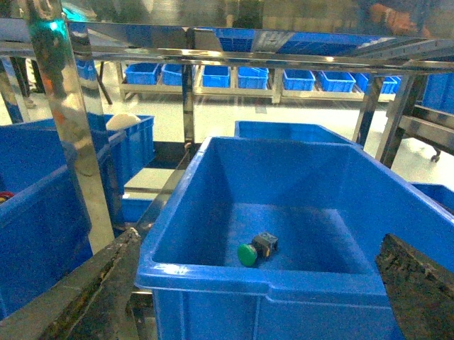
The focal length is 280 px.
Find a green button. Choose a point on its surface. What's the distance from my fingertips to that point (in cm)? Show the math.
Where the fingertips would meet: pixel (257, 240), depth ≈ 10.1 cm
Green button: pixel (254, 251), depth ≈ 48.4 cm
Ahead = object depth − fingertip depth = 48.4 − 10.1 = 38.3 cm
Right of the fingertips ≈ 2.9 cm
Down from the fingertips ≈ 10.6 cm
Total distance = √(ahead² + right² + down²) = √(38.3² + 2.9² + 10.6²) = 39.8 cm
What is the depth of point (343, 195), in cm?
67.4
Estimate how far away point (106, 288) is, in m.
0.077
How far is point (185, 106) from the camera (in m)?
1.015
